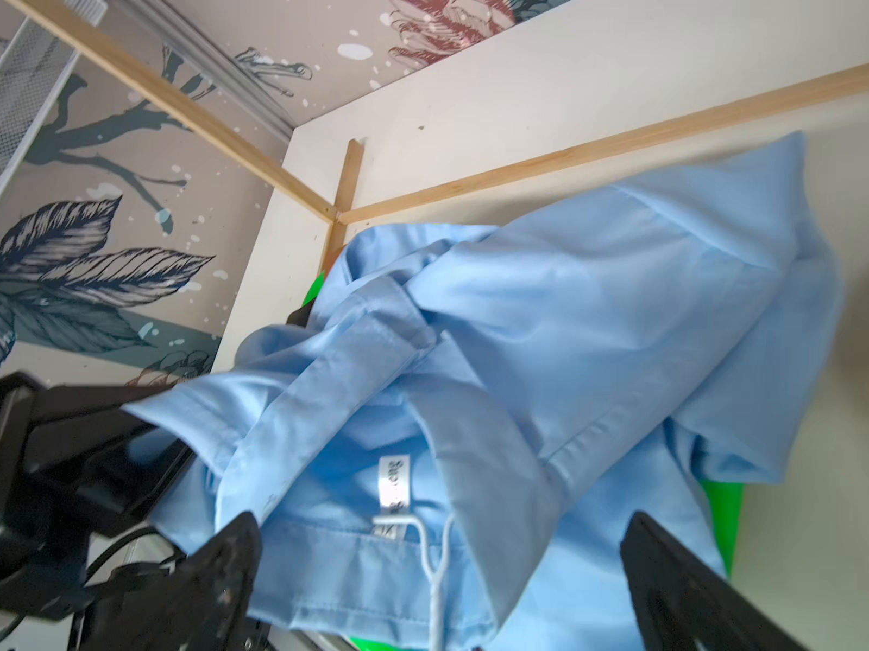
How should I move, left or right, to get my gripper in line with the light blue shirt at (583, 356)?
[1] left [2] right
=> [2] right
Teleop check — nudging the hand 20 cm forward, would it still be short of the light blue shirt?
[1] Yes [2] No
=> [2] No
